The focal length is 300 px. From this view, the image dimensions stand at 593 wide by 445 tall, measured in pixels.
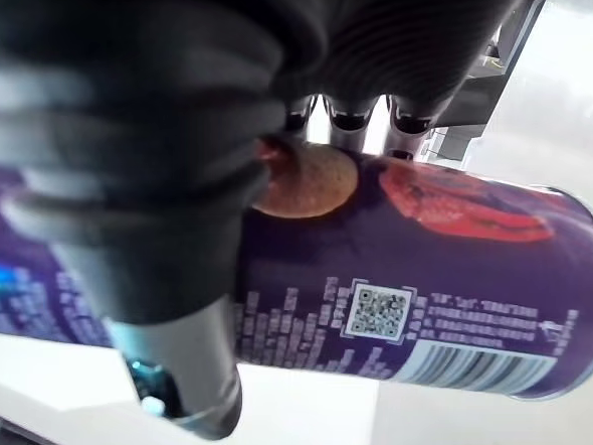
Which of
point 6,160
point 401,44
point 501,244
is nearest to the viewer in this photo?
point 6,160

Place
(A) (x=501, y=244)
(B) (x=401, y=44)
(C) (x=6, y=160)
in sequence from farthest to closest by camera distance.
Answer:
(A) (x=501, y=244) → (B) (x=401, y=44) → (C) (x=6, y=160)

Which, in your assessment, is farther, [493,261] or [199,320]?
[493,261]

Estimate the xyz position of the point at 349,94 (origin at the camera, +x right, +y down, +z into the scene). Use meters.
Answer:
(0.015, -0.035, 0.087)

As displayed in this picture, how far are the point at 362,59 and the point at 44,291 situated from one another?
98 millimetres

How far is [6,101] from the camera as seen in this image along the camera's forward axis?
0.043 metres

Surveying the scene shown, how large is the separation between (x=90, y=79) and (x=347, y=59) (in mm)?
54

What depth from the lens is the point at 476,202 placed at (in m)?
0.099

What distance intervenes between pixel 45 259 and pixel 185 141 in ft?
0.195

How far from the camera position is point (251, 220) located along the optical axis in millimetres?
84

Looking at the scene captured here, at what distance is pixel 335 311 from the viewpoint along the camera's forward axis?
0.276 feet

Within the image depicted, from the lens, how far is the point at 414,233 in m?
0.090

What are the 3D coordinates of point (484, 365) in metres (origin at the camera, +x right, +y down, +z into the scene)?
(0.057, 0.044, 0.091)

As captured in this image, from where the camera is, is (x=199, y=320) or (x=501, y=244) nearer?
(x=199, y=320)

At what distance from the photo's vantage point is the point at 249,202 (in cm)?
6.4

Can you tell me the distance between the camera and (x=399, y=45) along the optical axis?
0.228 ft

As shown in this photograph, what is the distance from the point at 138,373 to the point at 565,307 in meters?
0.116

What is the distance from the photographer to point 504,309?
87mm

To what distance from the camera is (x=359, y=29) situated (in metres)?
0.065

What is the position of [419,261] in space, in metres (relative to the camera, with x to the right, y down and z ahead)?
(0.035, 0.011, 0.087)

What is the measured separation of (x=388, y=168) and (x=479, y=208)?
0.102 feet

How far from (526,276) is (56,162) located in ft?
0.374

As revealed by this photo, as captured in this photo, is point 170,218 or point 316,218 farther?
point 316,218
